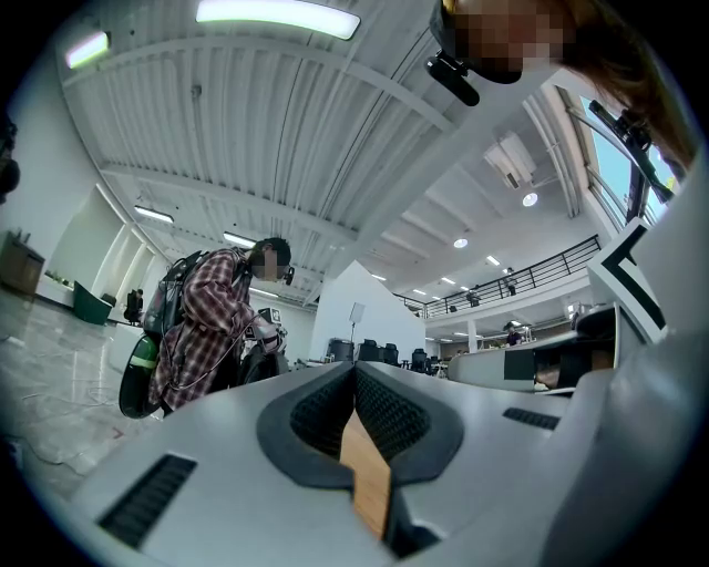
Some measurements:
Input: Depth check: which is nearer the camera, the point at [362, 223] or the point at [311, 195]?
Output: point at [311, 195]
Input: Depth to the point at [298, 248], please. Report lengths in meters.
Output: 3.42
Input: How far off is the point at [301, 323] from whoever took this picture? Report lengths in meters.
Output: 5.23
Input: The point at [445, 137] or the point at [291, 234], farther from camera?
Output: point at [291, 234]
